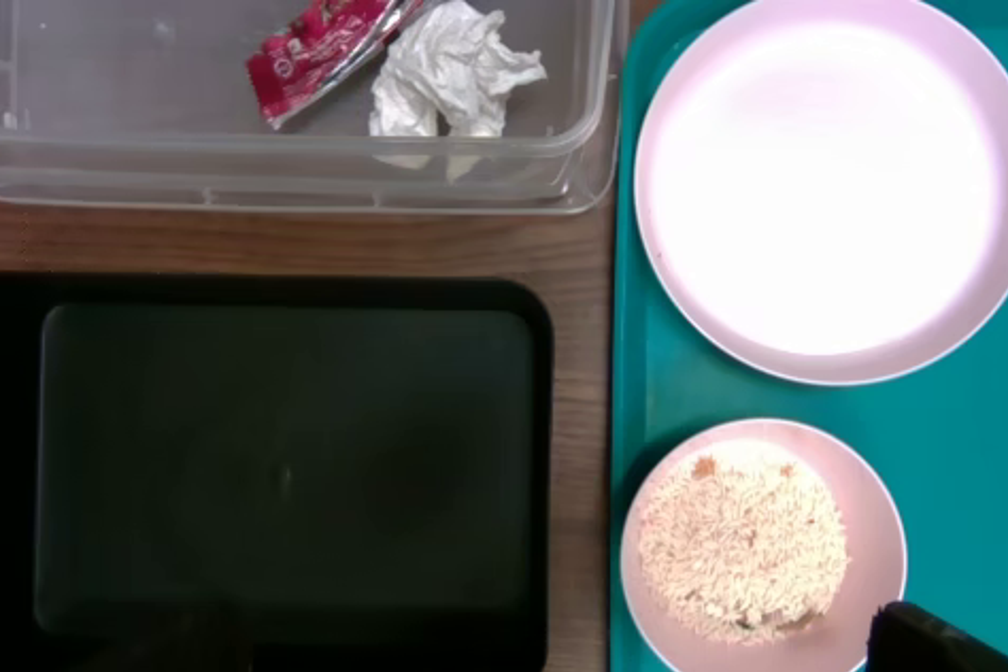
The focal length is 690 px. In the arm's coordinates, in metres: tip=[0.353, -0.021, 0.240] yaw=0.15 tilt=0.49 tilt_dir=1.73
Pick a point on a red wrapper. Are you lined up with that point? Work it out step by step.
Red wrapper: at (334, 39)
Where the gripper would land: (562, 470)
Offset right in the image ≈ -0.105 m
Offset up in the image ≈ 0.196 m
Image right, in the arm's axes = (cos(yaw), sin(yaw)) = (cos(0.15), sin(0.15)) = (0.989, 0.149)
Image up, in the arm's axes = (-sin(yaw), cos(yaw)) = (-0.149, 0.989)
Move = offset right * image right + offset up * image up = -0.105 * (0.989, 0.149) + 0.196 * (-0.149, 0.989) = (-0.133, 0.178) m
Target = tip + move = (0.353, -0.021) + (-0.133, 0.178) = (0.220, 0.157) m
Distance to move = sqrt((-0.133)^2 + 0.178^2) = 0.222 m
Lined up (within 0.02 m)? 0.222 >= 0.02, so no
